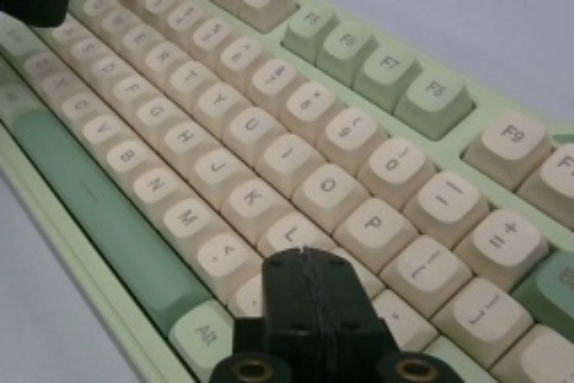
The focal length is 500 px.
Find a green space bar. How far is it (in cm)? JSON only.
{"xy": [167, 288], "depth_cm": 14.6}
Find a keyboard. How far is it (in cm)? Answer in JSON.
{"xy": [215, 126], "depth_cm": 17.8}
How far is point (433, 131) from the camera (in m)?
0.155
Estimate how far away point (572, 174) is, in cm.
13.2
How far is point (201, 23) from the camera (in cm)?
20.1
